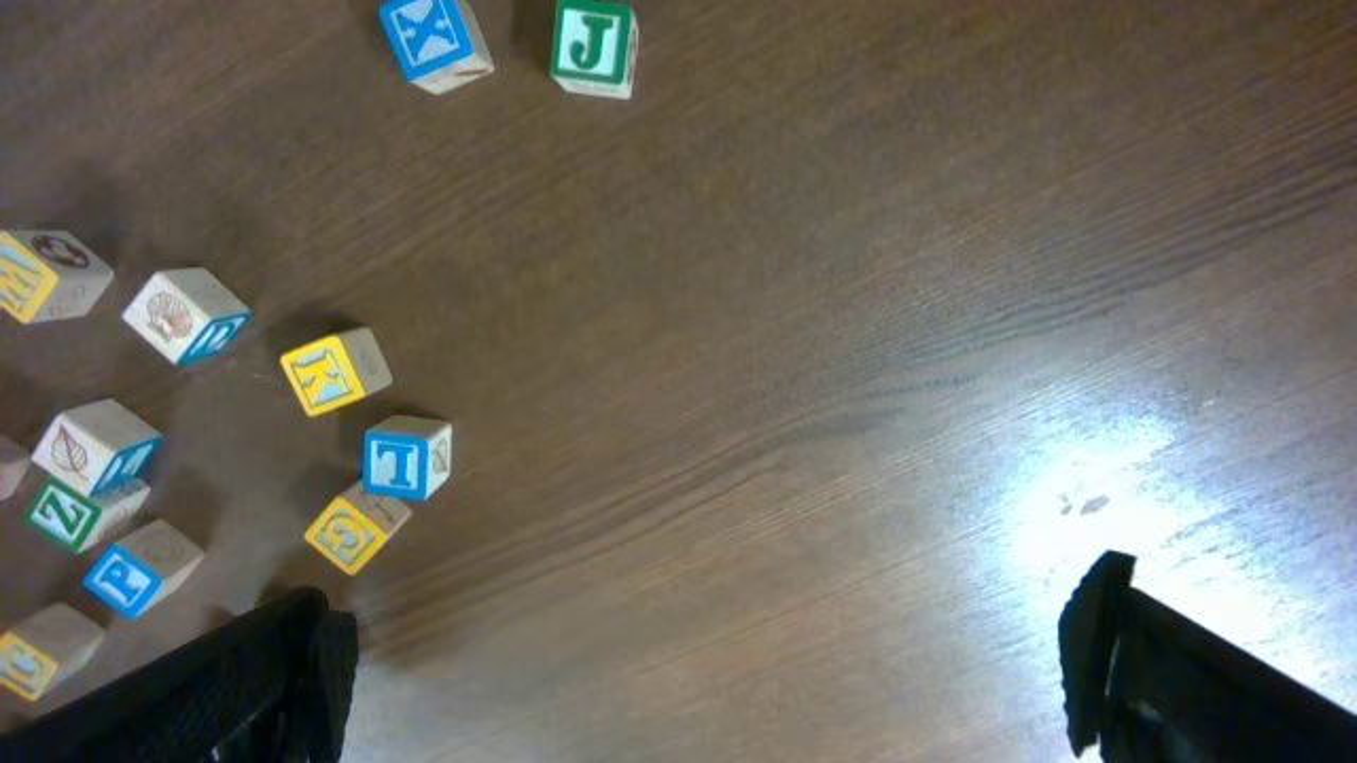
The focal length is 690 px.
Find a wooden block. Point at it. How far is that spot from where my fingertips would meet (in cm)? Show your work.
Where the fingertips would meet: pixel (671, 632), depth: about 9.5 cm
Wooden block: pixel (336, 369), depth: about 30.7 cm
Ahead = object depth - fingertip depth = 30.7 - 9.5 = 21.2 cm
Right of the fingertips: about -15.0 cm
Down from the fingertips: about -3.9 cm
Total distance = sqrt(ahead^2 + right^2 + down^2) = sqrt(21.2^2 + (-15.0)^2 + (-3.9)^2) = 26.3 cm
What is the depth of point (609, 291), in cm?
32.6
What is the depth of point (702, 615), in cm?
36.0
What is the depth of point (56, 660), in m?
0.35
